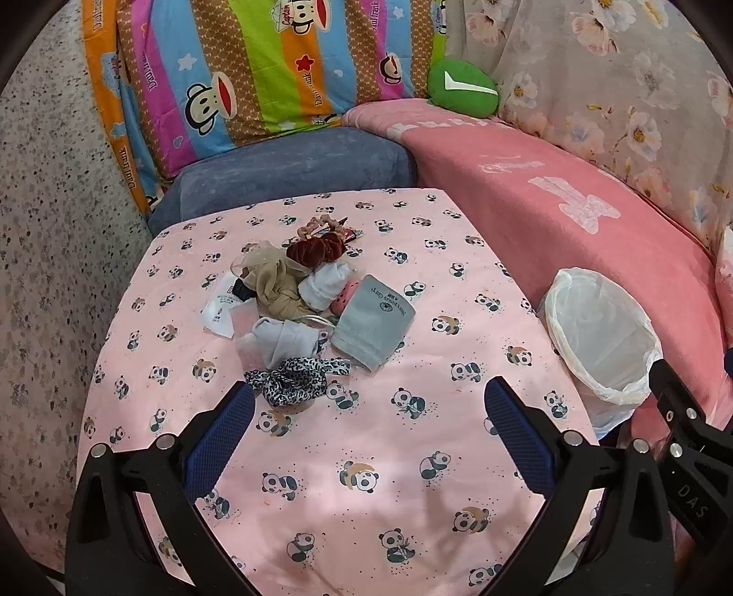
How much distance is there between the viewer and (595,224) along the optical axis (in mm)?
454

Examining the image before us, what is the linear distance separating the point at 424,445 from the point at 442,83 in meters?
1.40

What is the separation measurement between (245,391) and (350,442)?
0.593 ft

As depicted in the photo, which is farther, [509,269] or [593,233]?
[509,269]

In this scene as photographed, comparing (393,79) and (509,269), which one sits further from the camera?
(393,79)

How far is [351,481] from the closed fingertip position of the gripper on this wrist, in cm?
16.0

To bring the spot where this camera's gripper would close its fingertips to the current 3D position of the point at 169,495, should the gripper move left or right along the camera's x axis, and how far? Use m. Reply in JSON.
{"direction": "left", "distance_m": 0.047}

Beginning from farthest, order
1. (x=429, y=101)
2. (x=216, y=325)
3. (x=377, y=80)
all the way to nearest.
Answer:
(x=429, y=101), (x=377, y=80), (x=216, y=325)

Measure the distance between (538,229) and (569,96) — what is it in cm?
80.0

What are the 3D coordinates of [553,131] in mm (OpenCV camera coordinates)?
(803, -717, 860)

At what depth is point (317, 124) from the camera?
973 millimetres

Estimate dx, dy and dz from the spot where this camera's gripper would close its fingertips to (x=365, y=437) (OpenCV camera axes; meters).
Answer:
(-0.001, 0.100, 0.119)

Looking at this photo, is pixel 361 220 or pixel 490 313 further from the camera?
pixel 361 220

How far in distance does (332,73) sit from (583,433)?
3.995 feet

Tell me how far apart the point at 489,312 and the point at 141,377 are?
47.9 centimetres

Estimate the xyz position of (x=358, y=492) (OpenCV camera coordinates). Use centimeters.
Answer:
(-0.8, 17.7, 21.2)

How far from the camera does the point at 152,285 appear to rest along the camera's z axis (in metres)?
0.39

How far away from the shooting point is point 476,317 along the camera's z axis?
345 millimetres

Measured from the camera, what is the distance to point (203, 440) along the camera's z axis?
0.221 ft

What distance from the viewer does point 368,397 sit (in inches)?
10.98

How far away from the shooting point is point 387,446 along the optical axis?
242 millimetres

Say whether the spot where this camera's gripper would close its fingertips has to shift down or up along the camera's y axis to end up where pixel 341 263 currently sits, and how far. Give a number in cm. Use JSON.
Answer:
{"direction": "up", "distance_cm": 7.5}

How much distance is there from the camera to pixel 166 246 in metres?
0.47

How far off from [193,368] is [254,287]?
0.13 m

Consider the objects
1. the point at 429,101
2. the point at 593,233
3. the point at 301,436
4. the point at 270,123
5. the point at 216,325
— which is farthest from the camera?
the point at 429,101

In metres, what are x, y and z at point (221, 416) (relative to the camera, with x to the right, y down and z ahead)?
(-0.050, 0.040, 0.080)

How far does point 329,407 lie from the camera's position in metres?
0.27
